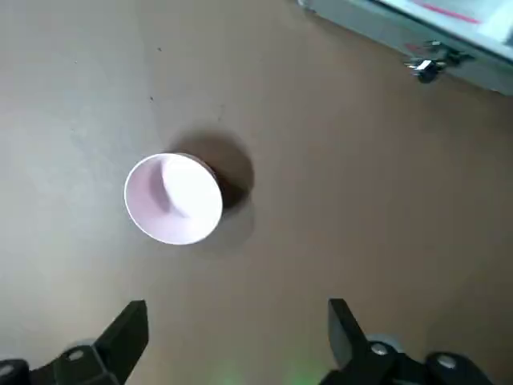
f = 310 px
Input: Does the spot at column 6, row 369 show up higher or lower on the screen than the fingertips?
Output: Lower.
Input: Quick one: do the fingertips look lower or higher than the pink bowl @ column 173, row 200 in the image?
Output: Lower.
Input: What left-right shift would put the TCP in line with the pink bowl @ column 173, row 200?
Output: Left by 0.107 m.
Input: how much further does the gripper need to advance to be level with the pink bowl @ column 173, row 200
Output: 0.270 m.
